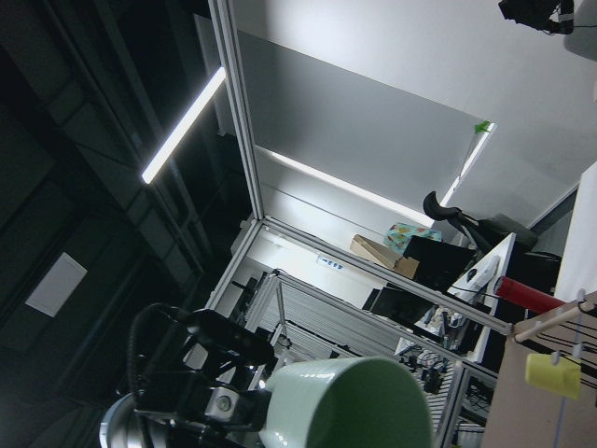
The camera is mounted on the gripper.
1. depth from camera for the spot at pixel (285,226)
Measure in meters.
1.52 m
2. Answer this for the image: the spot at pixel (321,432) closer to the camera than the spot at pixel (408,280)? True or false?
True
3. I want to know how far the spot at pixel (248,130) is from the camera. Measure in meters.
1.10 m
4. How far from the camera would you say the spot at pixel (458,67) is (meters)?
3.01 m
